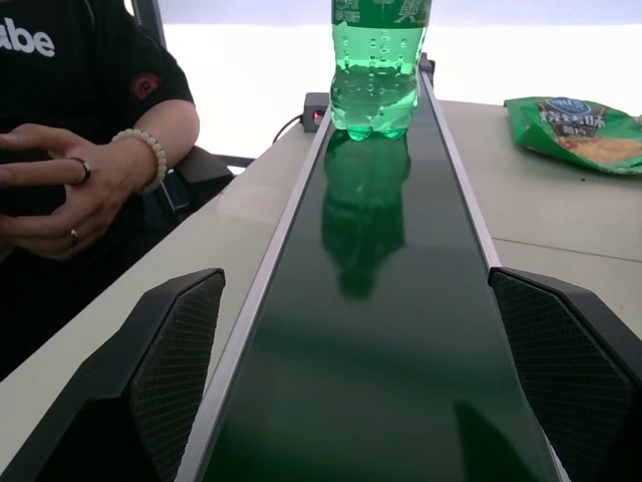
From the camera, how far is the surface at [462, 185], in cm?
20.9 cm

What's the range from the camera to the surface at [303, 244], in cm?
16.2 cm

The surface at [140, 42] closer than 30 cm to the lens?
No

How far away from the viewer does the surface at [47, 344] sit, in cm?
21.0 cm

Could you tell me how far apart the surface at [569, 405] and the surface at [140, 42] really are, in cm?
67.8 cm

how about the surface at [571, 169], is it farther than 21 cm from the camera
Yes

